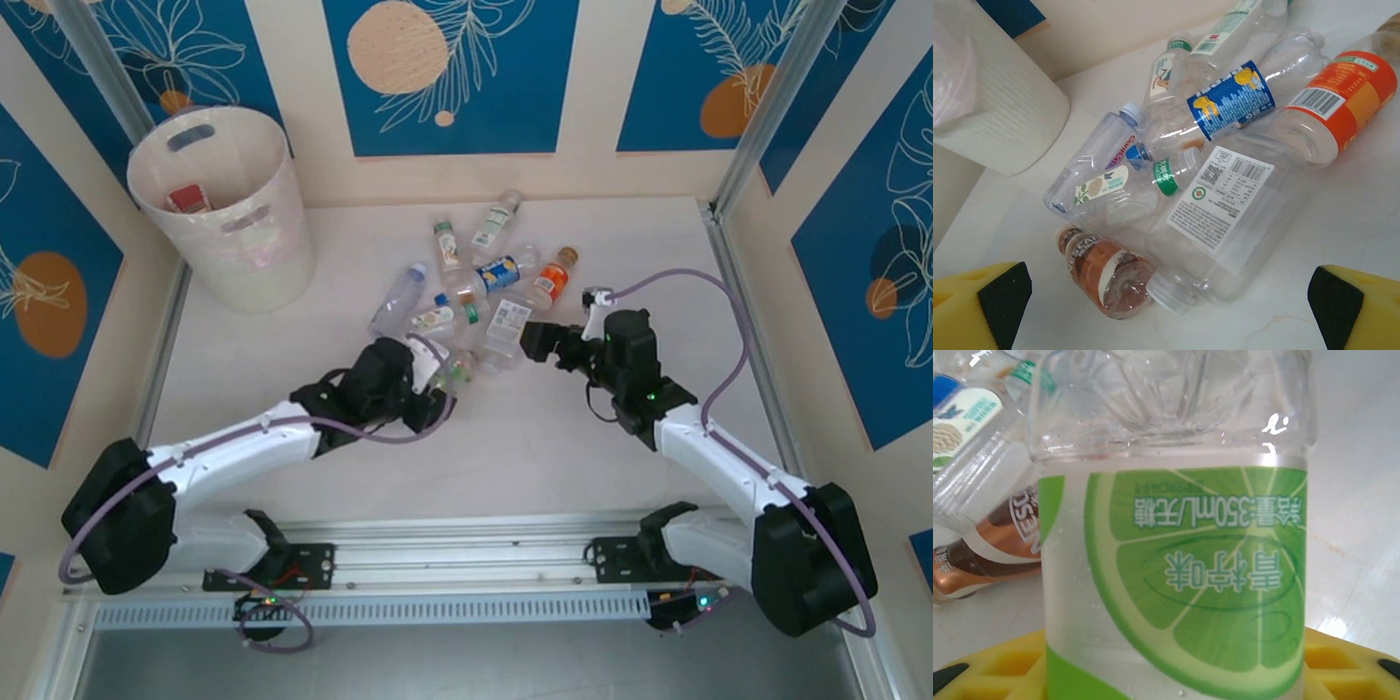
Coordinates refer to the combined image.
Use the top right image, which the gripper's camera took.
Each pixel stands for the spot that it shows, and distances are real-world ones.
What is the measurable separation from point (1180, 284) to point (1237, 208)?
0.074m

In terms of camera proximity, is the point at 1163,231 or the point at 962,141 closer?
the point at 1163,231

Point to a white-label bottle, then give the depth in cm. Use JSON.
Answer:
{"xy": [1225, 212], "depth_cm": 22.7}

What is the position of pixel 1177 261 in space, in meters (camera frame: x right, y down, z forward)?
(0.010, 0.068, 0.225)

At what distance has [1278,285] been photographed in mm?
226

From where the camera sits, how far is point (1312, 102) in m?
0.218

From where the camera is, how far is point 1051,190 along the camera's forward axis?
38.4cm

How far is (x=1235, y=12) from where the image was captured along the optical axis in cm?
33.9

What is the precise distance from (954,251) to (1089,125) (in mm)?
360

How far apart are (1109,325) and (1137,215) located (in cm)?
11.5

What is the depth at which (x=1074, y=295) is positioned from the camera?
0.332 meters

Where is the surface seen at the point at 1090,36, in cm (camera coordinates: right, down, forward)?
(-15.6, -28.9, 59.5)

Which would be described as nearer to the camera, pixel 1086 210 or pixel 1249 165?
pixel 1249 165

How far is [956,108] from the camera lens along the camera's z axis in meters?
0.428

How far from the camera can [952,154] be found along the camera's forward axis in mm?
683

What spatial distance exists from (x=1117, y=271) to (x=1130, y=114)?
0.229 meters

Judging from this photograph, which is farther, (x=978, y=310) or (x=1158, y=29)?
(x=1158, y=29)

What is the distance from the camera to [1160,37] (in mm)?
548
